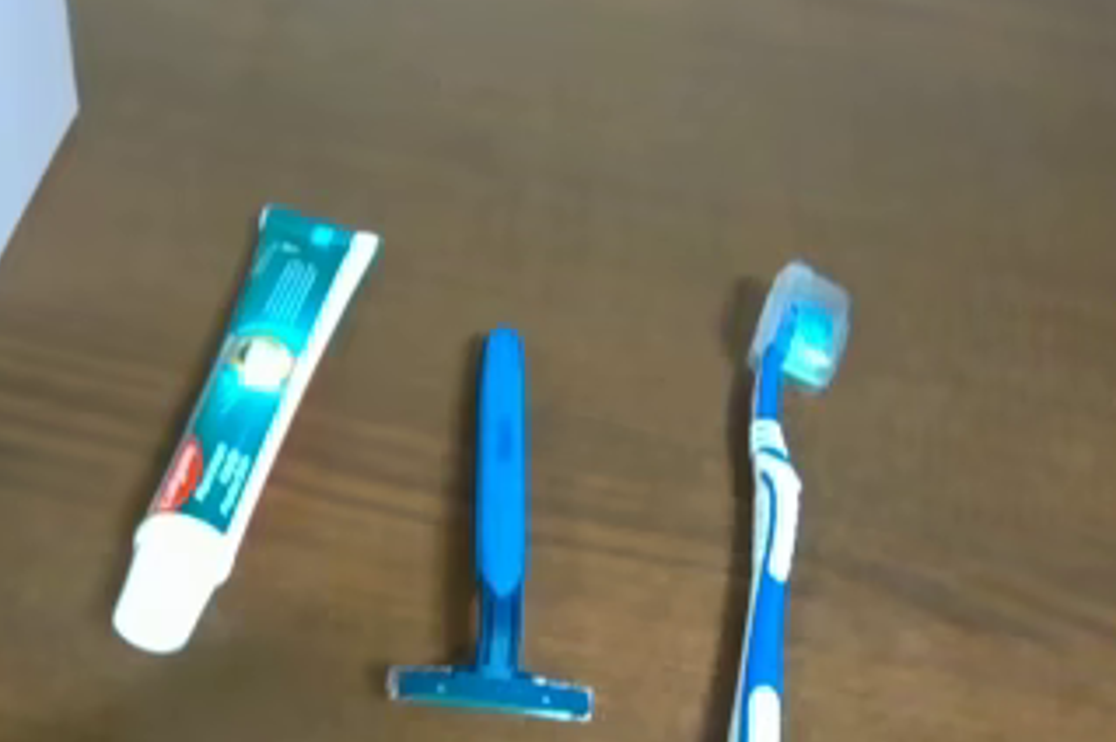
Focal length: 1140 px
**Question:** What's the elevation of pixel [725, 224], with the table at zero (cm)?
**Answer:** 0.0 cm

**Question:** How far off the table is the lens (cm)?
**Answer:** 21.9 cm

